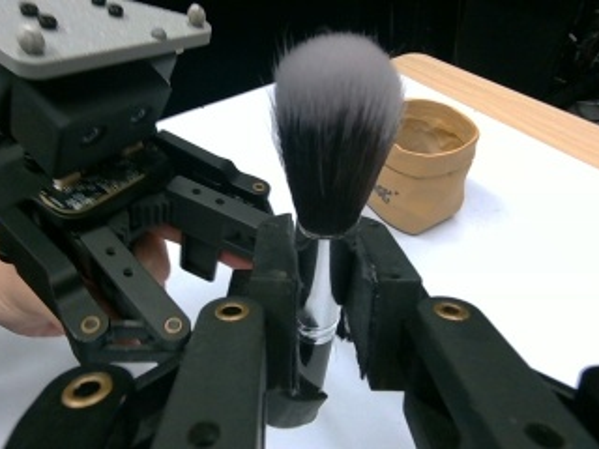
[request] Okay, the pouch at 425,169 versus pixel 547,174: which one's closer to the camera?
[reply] The pouch at 425,169 and pixel 547,174 differ in depth, and the closer of them is the pouch at 425,169.
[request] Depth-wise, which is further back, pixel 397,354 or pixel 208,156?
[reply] Of pixel 397,354 and pixel 208,156, the one farther from the camera is pixel 208,156.
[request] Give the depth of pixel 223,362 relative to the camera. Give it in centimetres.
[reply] In this image, the depth of pixel 223,362 is roughly 5.5 cm.
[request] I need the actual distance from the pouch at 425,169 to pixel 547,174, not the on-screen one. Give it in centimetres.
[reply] Measured point to point, the pouch at 425,169 and pixel 547,174 are 15.5 cm apart.
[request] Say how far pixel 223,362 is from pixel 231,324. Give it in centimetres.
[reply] The distance separating pixel 223,362 and pixel 231,324 is roughly 0.9 cm.
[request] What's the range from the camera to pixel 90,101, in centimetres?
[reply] Measured from the camera, pixel 90,101 is 12.7 cm away.
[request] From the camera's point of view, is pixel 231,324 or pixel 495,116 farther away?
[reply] Of the pair pixel 495,116 and pixel 231,324, the one farther out is pixel 495,116.
